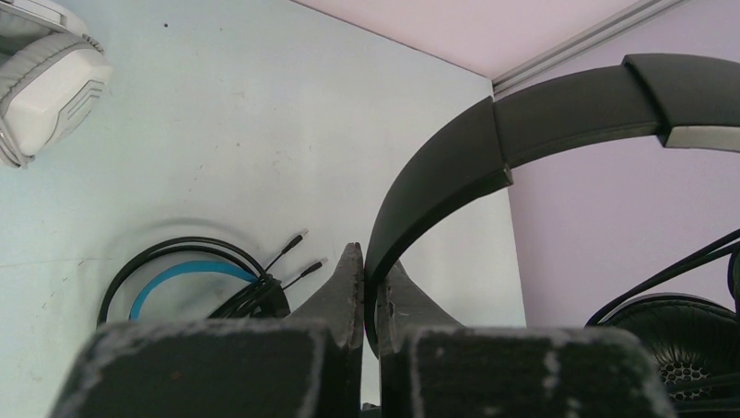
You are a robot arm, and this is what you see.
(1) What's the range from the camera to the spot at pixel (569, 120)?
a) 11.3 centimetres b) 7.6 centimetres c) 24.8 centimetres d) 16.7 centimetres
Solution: b
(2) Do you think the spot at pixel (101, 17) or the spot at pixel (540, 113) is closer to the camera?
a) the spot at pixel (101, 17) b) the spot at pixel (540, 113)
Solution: b
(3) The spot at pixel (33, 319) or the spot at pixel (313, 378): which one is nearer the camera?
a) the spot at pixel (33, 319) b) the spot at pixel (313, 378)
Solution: b
